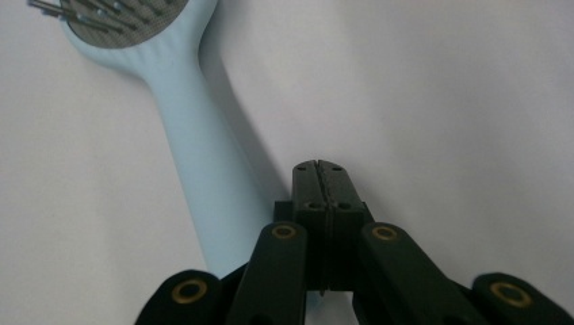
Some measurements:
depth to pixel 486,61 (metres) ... 0.110
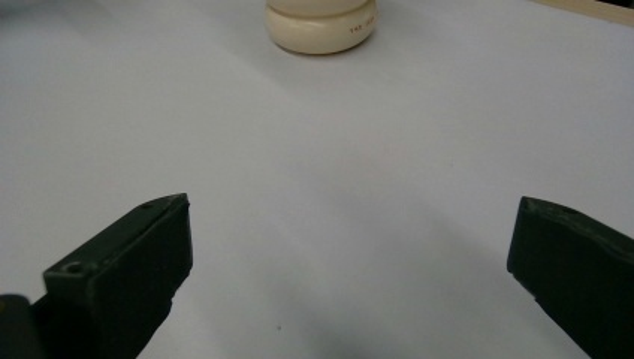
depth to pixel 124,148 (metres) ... 0.227
